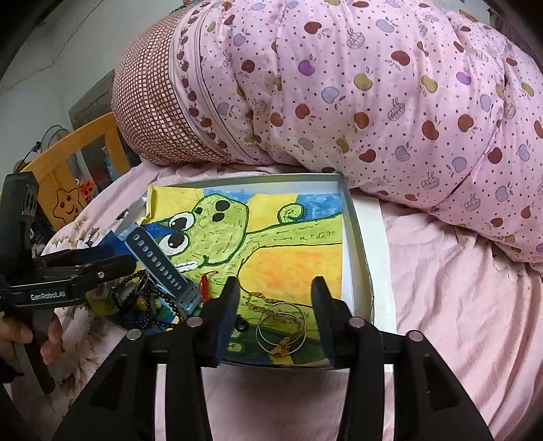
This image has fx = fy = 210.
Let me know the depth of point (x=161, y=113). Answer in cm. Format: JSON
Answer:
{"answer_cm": 28.6}
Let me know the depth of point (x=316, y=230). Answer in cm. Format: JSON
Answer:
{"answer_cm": 25.5}
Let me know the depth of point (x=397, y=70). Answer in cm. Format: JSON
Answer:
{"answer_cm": 13.2}
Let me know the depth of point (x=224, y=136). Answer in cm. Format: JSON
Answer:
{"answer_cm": 30.2}
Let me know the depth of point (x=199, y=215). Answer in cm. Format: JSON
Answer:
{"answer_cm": 31.0}
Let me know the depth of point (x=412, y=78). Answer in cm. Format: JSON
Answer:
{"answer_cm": 12.8}
